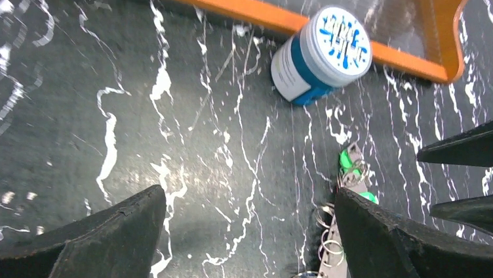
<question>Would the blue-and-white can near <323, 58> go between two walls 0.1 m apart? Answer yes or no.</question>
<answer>Yes</answer>
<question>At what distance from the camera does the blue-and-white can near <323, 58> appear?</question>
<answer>Approx. 8.7 in</answer>
